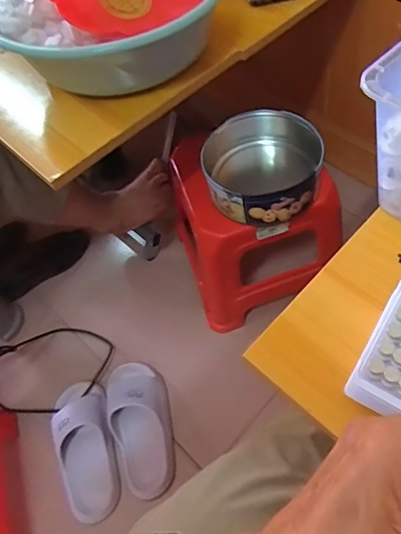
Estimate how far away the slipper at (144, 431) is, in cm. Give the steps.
Edge pixels: (132, 362), (150, 500)
Actual size across the line of sight ≈ 24.4 cm
Size in pixels = √((150 - 132)² + (500 - 362)²) = 139 px
Focal length ≈ 460 px
Distance = focal length · actual size / size in pixels = 460 · 24.4 / 139 = 80.7 cm
